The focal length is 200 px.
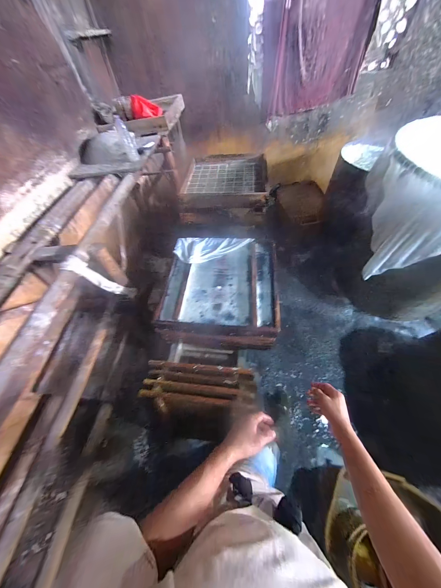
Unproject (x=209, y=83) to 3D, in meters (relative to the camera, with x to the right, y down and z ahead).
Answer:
(-0.094, -1.720, 1.643)

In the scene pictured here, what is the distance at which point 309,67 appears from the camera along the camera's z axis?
150.3cm

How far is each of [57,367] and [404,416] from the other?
2108 millimetres

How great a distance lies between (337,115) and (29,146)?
2.233 meters

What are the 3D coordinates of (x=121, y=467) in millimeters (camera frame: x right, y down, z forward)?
(-544, 951, 1104)

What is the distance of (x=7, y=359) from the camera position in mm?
633

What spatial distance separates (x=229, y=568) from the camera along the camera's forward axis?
0.675 ft

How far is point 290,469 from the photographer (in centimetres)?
107.5

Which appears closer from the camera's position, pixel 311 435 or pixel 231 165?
pixel 311 435

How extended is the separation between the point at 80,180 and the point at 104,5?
3.836 ft

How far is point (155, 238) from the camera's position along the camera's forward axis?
189.2 cm

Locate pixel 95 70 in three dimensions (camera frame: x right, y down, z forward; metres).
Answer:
(-0.834, -1.497, 1.344)

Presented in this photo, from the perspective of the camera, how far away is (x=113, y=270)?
1017 millimetres

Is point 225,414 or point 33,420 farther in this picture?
point 33,420

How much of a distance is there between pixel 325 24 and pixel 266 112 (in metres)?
0.556

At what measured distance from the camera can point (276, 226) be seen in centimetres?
191.1

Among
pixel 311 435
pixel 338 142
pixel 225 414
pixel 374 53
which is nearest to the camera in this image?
pixel 225 414

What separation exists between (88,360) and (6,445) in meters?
0.622

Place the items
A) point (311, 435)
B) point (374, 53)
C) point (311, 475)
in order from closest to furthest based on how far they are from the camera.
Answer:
point (311, 475), point (311, 435), point (374, 53)

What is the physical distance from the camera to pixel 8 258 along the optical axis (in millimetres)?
953

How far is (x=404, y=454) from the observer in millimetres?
1182

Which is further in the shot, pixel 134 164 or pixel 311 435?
pixel 134 164

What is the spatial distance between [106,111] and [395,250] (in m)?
2.057
